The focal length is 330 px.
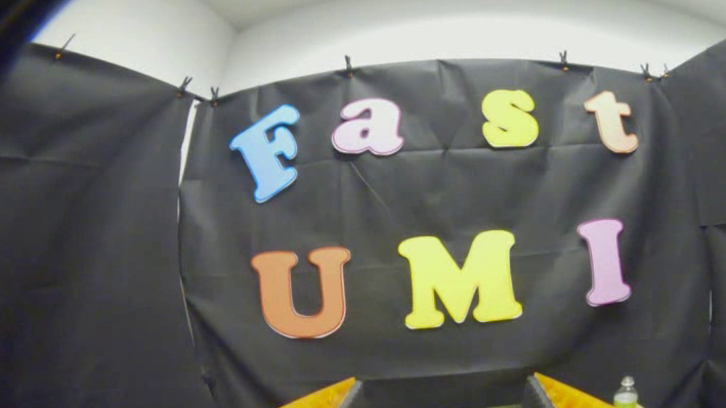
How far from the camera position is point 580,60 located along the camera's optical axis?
3.597 ft

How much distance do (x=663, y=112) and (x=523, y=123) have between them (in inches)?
27.37

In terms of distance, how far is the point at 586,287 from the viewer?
2.637 ft

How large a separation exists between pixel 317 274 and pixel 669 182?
1304 millimetres

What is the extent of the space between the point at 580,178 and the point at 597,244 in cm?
26.7

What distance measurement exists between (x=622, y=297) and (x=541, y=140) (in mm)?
673

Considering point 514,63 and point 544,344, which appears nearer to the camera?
point 544,344

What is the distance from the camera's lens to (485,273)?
906mm

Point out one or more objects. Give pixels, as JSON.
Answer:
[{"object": "small clear bottle", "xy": [627, 395]}]

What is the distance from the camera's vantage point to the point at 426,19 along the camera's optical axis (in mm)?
1305

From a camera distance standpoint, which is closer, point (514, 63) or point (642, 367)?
point (642, 367)

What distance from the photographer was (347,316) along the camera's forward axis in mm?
923

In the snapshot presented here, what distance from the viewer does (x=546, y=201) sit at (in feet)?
3.064

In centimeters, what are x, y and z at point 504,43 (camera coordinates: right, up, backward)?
(53.9, 83.9, -118.1)

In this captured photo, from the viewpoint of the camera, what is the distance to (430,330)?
0.878 metres

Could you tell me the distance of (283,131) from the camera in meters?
1.134

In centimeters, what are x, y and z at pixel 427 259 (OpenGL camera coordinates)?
(18.9, -18.7, -94.9)
